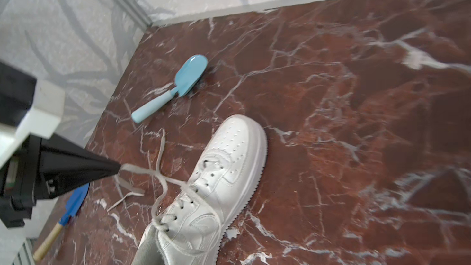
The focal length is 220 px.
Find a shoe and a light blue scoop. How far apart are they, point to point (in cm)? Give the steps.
Shoe: at (178, 250), depth: about 23.2 cm
Light blue scoop: at (191, 71), depth: about 45.4 cm
Gap across the image: about 26.3 cm
Depth gap = 45.4 - 23.2 = 22.2 cm
Total distance = sqrt(gap across the image^2 + depth gap^2) = sqrt(26.3^2 + 22.2^2) = 34.4 cm
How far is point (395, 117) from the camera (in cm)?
24.2
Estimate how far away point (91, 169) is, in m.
0.241
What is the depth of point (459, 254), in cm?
18.4
